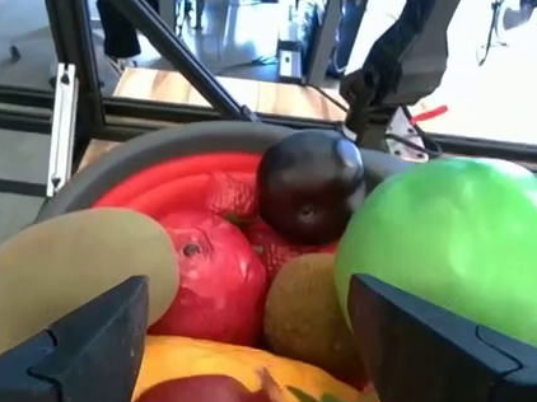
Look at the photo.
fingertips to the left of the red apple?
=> No
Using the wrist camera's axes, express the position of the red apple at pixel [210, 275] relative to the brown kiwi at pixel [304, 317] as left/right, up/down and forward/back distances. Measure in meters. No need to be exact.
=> 0.04 metres to the left; 0.02 metres up; 0.01 metres forward
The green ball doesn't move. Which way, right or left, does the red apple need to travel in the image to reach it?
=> Right
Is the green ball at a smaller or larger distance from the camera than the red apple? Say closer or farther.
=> Closer
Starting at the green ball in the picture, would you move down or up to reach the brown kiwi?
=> Down
